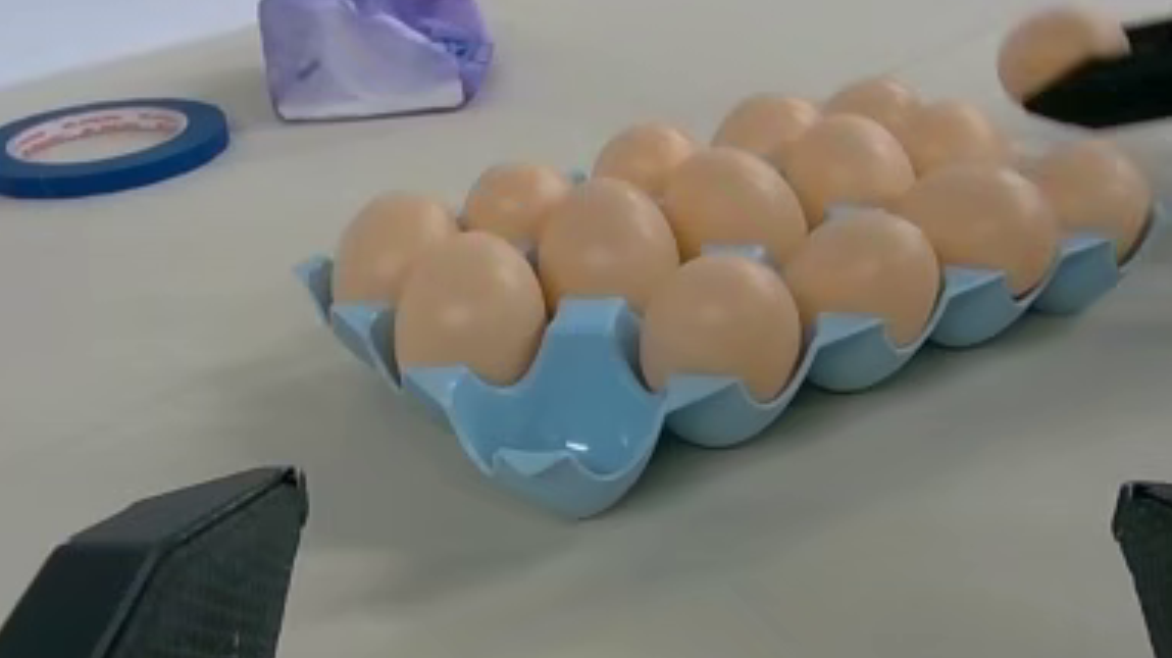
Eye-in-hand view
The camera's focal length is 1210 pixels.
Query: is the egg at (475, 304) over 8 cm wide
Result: No
